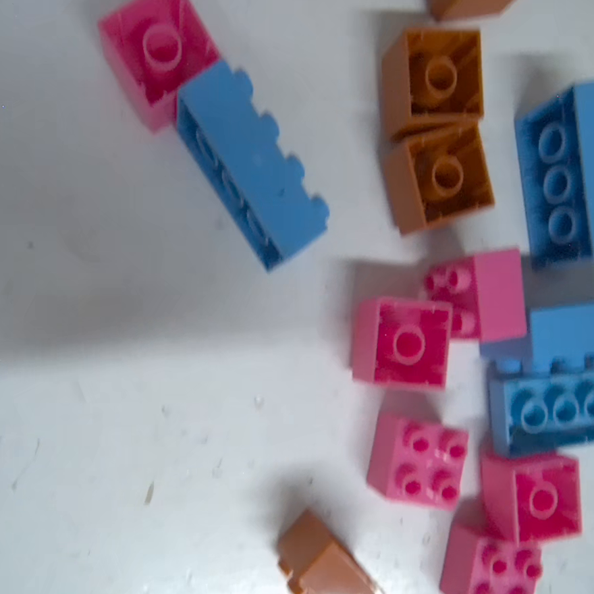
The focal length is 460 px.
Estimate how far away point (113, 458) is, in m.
0.183
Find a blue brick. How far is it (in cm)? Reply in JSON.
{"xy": [231, 138], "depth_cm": 15.3}
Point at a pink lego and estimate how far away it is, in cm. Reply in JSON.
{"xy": [420, 453], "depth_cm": 17.9}
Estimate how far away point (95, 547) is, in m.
0.183
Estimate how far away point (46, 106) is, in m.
0.171
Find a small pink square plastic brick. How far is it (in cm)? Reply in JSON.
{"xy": [478, 281], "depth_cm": 17.0}
